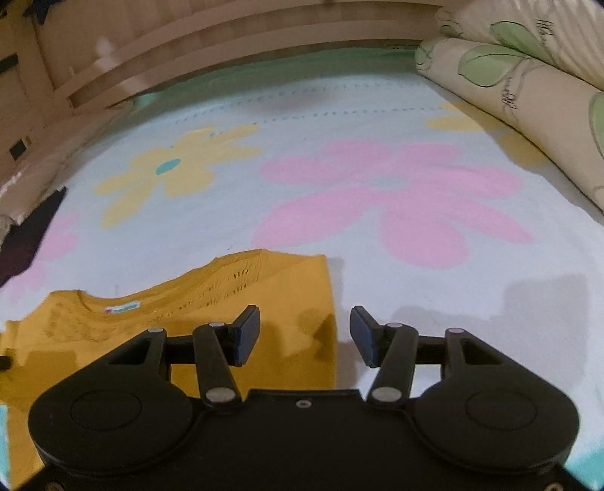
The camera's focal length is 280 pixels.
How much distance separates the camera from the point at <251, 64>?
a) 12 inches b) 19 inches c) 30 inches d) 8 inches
c
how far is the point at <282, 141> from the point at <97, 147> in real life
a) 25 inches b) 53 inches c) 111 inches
a
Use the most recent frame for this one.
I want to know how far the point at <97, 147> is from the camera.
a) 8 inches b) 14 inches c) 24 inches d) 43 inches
c
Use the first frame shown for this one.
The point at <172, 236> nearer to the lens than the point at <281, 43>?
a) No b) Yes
b
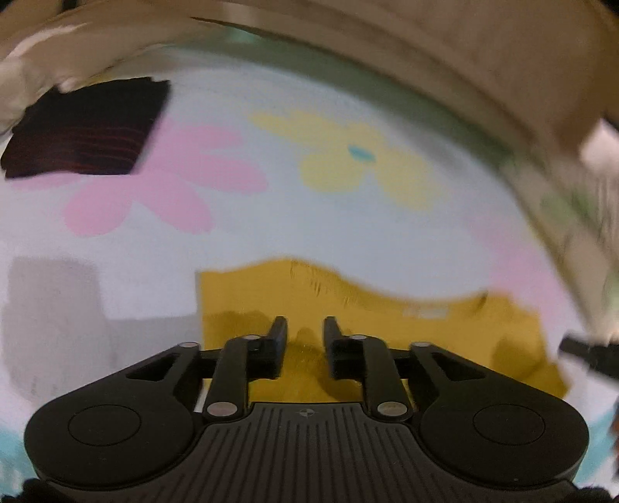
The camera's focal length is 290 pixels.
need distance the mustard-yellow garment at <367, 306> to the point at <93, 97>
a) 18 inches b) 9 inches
a
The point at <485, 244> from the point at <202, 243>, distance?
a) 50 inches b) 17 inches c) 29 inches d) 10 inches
b
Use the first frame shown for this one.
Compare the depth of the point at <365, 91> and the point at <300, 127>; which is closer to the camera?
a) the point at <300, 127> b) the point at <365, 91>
a
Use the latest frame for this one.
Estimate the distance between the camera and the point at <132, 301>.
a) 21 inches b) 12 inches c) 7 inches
c
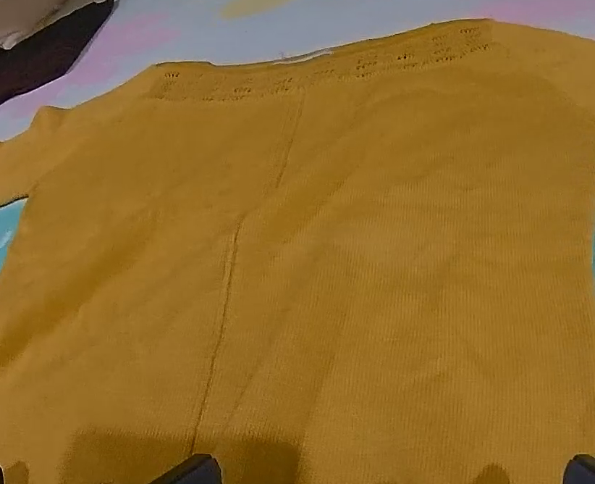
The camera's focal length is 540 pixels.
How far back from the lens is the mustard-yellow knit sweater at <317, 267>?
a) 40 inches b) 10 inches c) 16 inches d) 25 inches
b
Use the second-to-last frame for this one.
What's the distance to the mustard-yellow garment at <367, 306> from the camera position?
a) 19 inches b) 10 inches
b
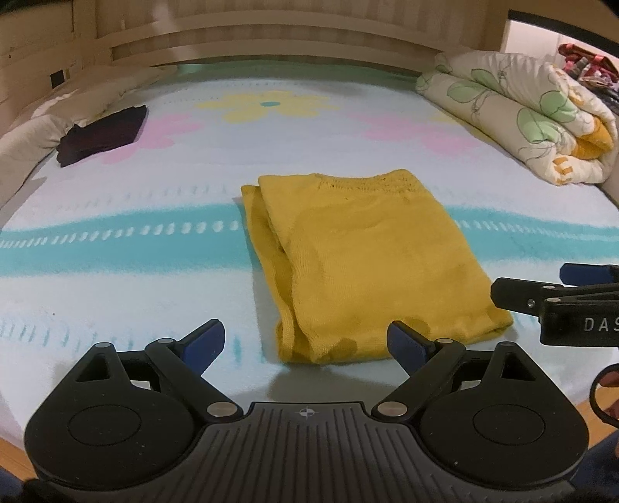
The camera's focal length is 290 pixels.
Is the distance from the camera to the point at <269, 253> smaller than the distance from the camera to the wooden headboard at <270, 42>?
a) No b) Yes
b
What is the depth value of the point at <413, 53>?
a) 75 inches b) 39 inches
b
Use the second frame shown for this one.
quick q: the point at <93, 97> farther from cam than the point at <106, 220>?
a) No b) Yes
b
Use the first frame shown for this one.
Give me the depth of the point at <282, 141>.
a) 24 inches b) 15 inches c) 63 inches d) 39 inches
b
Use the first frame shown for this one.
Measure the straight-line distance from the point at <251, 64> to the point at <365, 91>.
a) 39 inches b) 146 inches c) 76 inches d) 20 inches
d
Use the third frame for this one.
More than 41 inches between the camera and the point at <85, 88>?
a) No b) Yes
a
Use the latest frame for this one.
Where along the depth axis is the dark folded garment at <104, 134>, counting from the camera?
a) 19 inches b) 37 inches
a
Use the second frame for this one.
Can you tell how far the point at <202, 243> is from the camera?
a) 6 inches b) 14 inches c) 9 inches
c
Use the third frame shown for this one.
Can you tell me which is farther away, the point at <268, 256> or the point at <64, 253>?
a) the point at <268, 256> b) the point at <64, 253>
b
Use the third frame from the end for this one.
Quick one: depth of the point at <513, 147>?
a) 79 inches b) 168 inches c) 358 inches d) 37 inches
d
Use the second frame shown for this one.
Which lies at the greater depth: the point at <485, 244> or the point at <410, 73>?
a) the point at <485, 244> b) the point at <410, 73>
b
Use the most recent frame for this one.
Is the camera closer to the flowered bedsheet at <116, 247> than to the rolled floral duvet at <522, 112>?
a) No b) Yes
b
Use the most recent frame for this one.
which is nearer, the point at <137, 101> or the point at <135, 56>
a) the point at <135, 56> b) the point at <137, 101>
b
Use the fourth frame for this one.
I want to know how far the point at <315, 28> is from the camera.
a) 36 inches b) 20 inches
a
